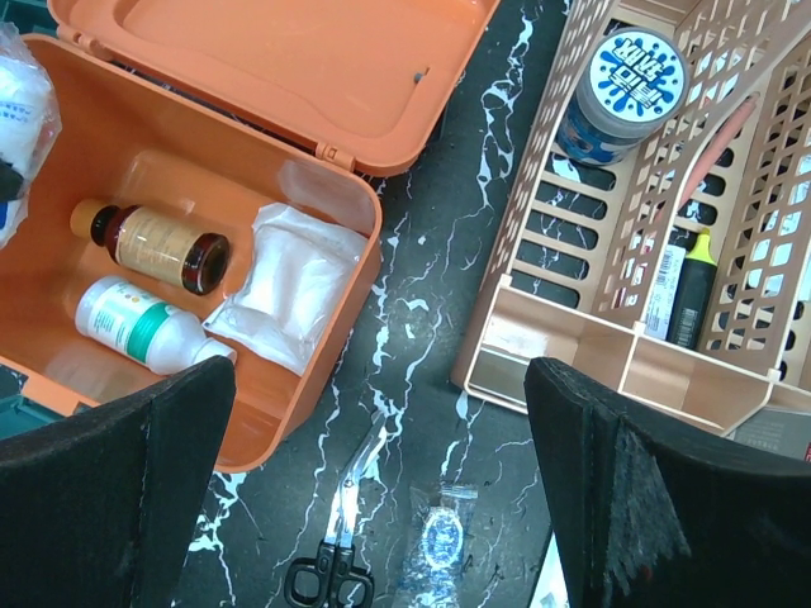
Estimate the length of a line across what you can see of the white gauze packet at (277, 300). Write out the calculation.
Real size ≈ 10.3 cm
Endpoints: (253, 350), (317, 219)
Apparent size = √((317 - 253)² + (350 - 219)²) = 146 px
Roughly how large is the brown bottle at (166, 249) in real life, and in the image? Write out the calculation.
Real size ≈ 10.5 cm
Endpoints: (72, 215), (225, 270)
Apparent size = √((225 - 72)² + (270 - 215)²) = 163 px
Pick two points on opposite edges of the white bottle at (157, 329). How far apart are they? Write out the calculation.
Real size ≈ 4.1 cm
Endpoints: (141, 363), (170, 305)
Apparent size = √((170 - 141)² + (363 - 305)²) = 65 px
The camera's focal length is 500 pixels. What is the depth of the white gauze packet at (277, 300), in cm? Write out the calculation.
Distance = focal length × real size / apparent size = 500 × 10.3 / 146 = 35.3 cm
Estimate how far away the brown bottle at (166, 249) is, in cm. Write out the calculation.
Distance = focal length × real size / apparent size = 500 × 10.5 / 163 = 32.2 cm
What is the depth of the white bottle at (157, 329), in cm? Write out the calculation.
Distance = focal length × real size / apparent size = 500 × 4.1 / 65 = 31.5 cm
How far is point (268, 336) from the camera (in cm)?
34.6
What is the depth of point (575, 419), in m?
0.11
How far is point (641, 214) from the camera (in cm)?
33.4
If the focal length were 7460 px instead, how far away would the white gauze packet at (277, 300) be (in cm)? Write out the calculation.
Distance = focal length × real size / apparent size = 7460 × 10.3 / 146 = 526.3 cm
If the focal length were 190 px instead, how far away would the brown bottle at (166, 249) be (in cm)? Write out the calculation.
Distance = focal length × real size / apparent size = 190 × 10.5 / 163 = 12.2 cm
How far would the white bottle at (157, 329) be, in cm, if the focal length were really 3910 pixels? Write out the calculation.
Distance = focal length × real size / apparent size = 3910 × 4.1 / 65 = 246.6 cm
